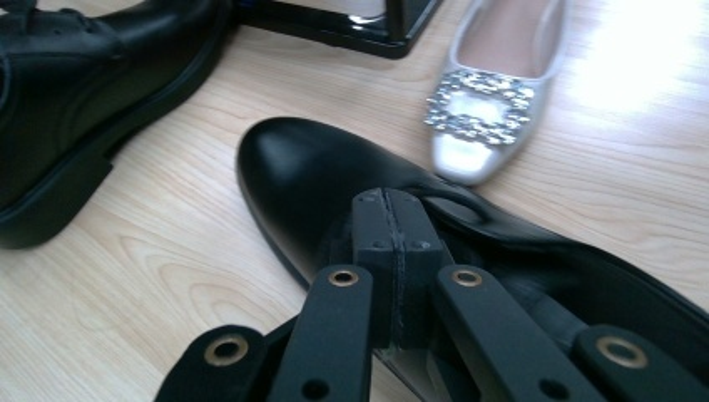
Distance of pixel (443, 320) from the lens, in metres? 0.068 metres.
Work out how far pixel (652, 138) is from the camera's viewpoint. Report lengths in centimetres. 23.0 centimetres.
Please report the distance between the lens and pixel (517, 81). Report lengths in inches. 8.4 inches.
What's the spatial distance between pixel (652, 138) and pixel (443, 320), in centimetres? 24.5 centimetres.
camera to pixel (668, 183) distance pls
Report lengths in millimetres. 214 millimetres.
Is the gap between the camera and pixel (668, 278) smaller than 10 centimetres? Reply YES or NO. NO.
